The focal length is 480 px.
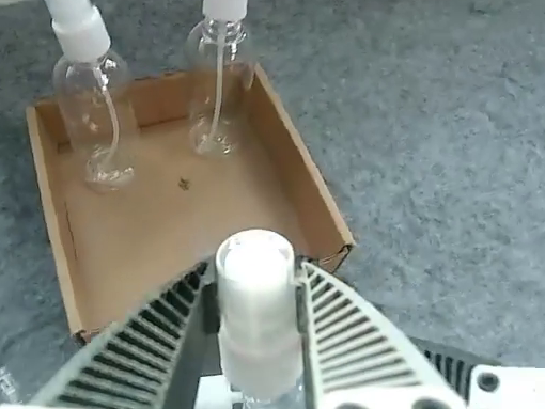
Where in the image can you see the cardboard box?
[53, 219]

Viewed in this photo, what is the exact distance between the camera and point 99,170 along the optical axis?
368 millimetres

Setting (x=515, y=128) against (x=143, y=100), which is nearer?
(x=143, y=100)

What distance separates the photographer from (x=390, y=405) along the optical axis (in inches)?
3.07

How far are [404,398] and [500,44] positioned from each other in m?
0.531

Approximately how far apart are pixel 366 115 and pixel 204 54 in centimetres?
17.1

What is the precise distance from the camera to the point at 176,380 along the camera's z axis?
9.5 centimetres

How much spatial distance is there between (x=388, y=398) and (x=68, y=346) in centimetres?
28.8

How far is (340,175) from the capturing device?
409mm

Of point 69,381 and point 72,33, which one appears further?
point 72,33

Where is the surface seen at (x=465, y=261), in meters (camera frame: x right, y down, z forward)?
(0.146, 0.043, 0.377)

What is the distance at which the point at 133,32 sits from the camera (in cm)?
47.4

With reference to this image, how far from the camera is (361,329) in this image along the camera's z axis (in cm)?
10.2

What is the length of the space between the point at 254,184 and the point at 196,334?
29.6 centimetres

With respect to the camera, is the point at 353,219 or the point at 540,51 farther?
the point at 540,51

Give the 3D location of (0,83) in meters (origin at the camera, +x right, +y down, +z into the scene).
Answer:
(-0.249, -0.111, 0.429)

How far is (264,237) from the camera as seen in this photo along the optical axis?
0.132 meters

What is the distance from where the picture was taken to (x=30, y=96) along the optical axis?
426 mm
